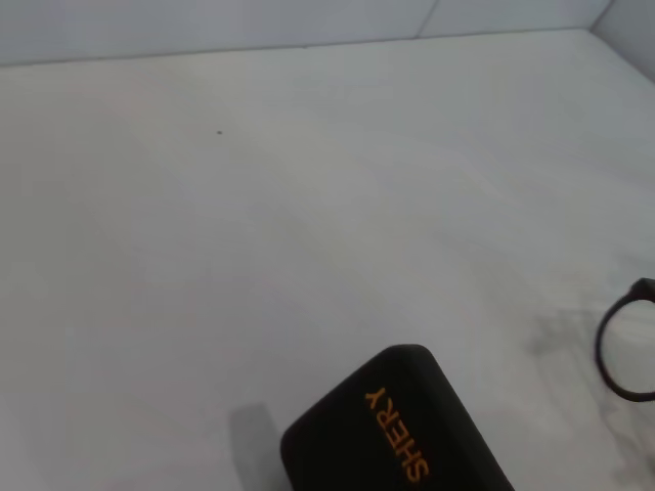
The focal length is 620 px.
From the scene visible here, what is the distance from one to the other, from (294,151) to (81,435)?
212 millimetres

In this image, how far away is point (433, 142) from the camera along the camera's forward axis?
454 millimetres

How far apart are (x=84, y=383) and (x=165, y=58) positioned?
0.23 metres

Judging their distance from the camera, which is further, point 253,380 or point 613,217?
point 613,217

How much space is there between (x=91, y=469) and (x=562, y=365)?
0.25m

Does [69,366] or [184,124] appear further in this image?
[184,124]

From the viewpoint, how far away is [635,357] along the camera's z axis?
1.262 feet

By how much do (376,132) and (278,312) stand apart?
0.19 m

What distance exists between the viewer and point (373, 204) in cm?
37.7

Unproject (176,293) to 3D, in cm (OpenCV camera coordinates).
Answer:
(-6.4, 2.0, 27.6)

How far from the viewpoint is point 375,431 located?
0.21 metres

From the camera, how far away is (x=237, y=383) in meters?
0.26

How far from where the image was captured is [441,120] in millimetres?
480

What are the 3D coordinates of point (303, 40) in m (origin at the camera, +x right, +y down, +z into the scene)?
(-0.013, -0.152, 0.455)

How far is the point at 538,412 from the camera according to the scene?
0.32m

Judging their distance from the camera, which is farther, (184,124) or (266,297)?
(184,124)

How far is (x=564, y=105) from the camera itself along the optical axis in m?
0.60

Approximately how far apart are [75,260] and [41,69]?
0.422ft

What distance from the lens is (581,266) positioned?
428 millimetres

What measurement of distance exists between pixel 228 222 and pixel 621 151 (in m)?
0.42

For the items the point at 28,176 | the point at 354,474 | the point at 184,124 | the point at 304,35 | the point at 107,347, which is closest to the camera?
the point at 354,474

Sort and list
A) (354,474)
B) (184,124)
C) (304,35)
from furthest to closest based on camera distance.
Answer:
1. (304,35)
2. (184,124)
3. (354,474)

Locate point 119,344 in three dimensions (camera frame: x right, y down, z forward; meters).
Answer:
(-0.080, 0.038, 0.250)
